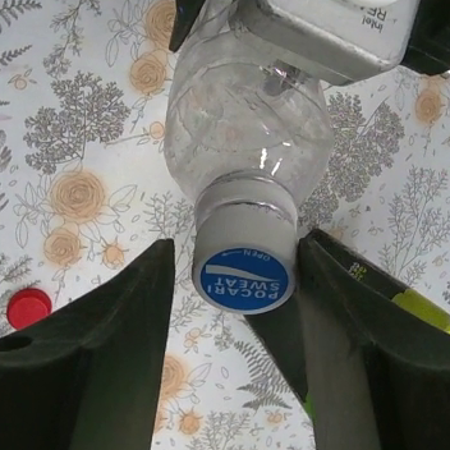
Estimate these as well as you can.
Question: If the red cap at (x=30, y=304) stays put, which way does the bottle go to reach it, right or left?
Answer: Left

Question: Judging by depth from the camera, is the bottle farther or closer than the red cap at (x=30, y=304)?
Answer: Closer

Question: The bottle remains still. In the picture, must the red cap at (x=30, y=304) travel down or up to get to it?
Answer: Up

